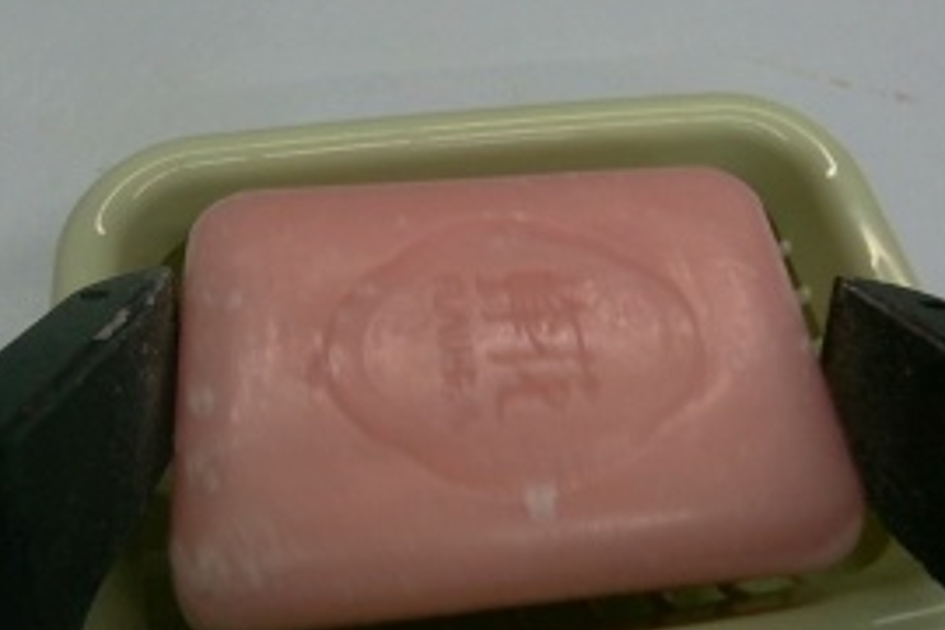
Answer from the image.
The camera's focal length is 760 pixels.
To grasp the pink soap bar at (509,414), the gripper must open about 6.9 cm.
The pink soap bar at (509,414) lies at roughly 8.6 cm from the camera.
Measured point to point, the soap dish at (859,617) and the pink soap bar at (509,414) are 4.8 cm apart.
